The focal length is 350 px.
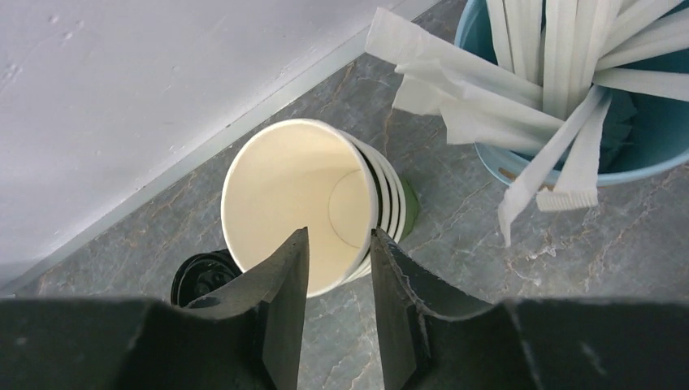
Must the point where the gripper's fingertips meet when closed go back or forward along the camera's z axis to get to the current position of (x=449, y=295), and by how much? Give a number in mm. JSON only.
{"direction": "back", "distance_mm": 71}

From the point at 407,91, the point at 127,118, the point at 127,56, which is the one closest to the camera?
the point at 407,91

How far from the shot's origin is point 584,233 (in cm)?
26.0

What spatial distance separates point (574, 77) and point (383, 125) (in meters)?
0.168

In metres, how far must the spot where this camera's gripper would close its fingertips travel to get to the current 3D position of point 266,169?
0.072

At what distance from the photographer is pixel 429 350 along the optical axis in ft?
0.175

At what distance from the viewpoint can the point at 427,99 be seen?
0.113 meters

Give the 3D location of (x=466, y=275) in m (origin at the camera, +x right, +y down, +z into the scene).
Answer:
(0.104, 0.067, 0.293)

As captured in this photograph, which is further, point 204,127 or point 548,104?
point 204,127

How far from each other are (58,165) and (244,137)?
189mm

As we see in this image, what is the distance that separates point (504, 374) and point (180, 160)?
0.456 m

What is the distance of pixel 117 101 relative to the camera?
1.010 feet

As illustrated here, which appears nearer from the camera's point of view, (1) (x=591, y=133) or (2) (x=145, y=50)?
(1) (x=591, y=133)

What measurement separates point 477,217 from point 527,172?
0.190 meters

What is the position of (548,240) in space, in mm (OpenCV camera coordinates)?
(158, 34, 269)

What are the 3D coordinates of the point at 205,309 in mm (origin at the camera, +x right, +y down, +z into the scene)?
(-26, 22, 67)

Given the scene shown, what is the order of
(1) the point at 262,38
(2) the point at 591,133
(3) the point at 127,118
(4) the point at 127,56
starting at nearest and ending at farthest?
(2) the point at 591,133 → (4) the point at 127,56 → (1) the point at 262,38 → (3) the point at 127,118

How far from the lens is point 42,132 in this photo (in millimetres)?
308

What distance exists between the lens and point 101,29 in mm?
239

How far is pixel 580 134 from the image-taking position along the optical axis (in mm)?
142

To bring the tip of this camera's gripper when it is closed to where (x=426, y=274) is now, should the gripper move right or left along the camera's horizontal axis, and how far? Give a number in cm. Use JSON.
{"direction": "right", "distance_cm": 2.4}

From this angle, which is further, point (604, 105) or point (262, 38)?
point (262, 38)

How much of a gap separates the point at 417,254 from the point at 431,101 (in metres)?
0.216

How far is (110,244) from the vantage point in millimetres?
482

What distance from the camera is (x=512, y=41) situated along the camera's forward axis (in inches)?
6.43

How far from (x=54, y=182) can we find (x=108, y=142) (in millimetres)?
90

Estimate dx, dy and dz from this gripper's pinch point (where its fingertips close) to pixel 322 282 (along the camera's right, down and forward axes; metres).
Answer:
(-0.009, 0.027, 0.030)
